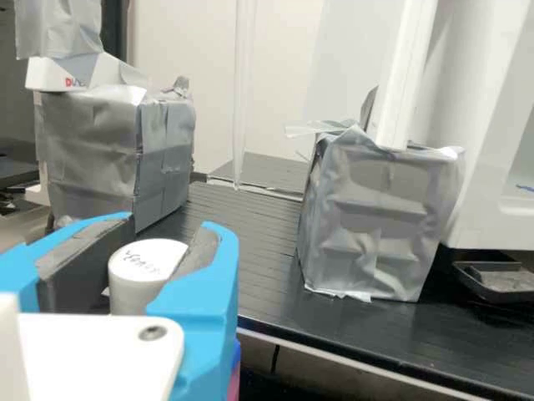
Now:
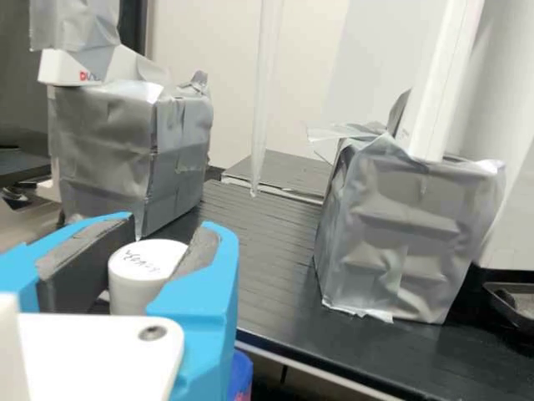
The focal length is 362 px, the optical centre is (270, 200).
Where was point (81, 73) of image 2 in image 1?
[66, 80]
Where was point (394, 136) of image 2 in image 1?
[365, 130]
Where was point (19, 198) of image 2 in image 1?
[7, 205]
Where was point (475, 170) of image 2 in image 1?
[436, 156]
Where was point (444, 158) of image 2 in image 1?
[409, 147]
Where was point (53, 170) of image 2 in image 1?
[41, 174]
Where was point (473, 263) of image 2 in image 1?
[441, 243]
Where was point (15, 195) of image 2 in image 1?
[3, 202]
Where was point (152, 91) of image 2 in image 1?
[135, 94]
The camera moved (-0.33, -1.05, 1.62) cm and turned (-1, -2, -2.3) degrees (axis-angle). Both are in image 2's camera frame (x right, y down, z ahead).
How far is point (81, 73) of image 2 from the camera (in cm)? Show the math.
Match in image 1: (66, 80)
Lens distortion: small
Without the rotation = (66, 80) rotated by (1, 2, 2.3) degrees = (86, 67)
Disparity in y = 67 - 73 = -6 px, too small to triangulate
Estimated depth ≈ 27.9 cm
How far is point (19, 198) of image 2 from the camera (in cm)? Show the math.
Match in image 1: (7, 205)
Lens distortion: small
Without the rotation = (7, 205) rotated by (1, 2, 2.3) degrees = (26, 189)
Disparity in y = 189 - 198 = -9 px, too small to triangulate
Estimated depth ≈ 35.9 cm
